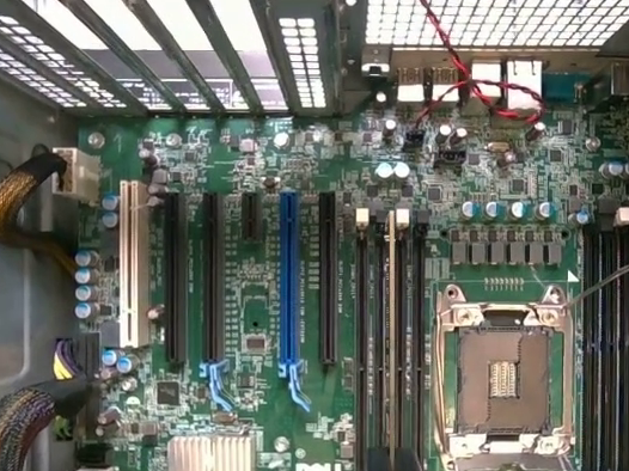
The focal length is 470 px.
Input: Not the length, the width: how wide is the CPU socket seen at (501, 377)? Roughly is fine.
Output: About 78 mm.
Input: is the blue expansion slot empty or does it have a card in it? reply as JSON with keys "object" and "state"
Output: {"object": "blue expansion slot", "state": "empty"}
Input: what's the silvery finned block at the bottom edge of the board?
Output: a heatsink
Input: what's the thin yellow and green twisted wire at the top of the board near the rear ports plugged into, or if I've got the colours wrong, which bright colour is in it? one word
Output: Red
